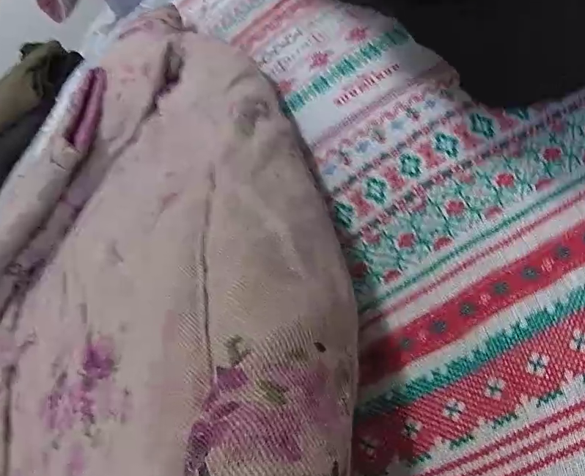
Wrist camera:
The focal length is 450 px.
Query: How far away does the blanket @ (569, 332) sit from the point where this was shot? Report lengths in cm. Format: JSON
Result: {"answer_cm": 11.6}
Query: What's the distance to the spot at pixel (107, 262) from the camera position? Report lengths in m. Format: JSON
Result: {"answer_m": 0.275}
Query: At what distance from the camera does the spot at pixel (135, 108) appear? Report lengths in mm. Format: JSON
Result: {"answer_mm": 350}
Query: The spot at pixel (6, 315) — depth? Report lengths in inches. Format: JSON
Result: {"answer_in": 14.7}
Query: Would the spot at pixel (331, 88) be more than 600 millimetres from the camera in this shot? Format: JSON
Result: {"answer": false}
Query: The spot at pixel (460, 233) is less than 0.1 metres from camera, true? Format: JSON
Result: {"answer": false}
